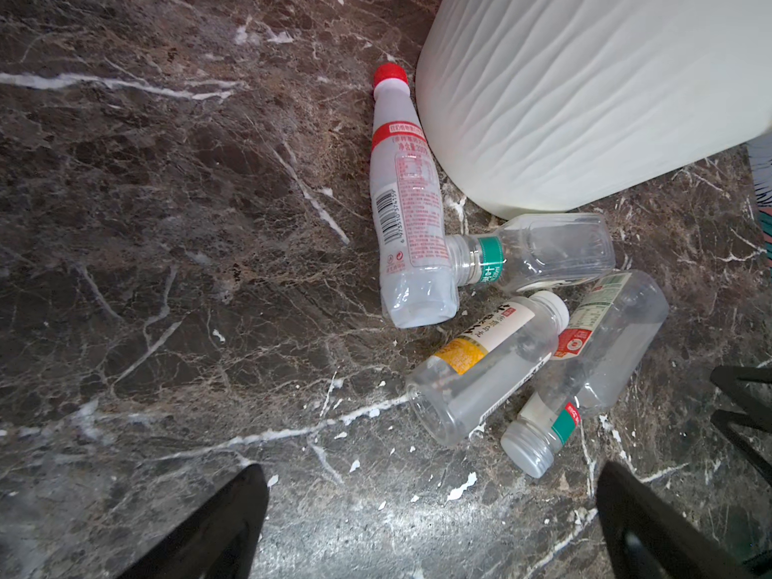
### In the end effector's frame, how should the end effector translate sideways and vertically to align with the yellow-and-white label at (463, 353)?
2.4 centimeters to the right, 5.9 centimeters down

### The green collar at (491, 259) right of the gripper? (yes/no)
Yes

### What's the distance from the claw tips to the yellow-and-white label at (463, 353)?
14.9 centimeters

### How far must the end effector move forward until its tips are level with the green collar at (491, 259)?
19.2 centimeters

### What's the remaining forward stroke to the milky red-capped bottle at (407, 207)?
17.1 centimeters

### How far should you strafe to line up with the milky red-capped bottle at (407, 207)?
1.6 centimeters to the left

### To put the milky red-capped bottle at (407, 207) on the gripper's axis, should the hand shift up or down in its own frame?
Up

